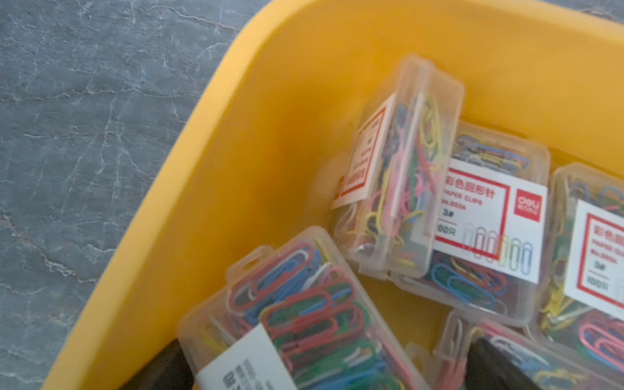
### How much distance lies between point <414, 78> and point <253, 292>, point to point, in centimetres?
Roughly 8.4 centimetres

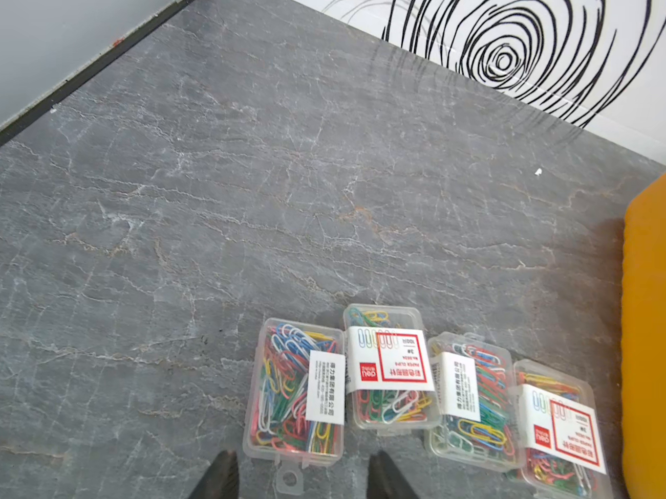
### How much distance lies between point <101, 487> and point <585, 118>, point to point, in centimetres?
Roughly 64.9 centimetres

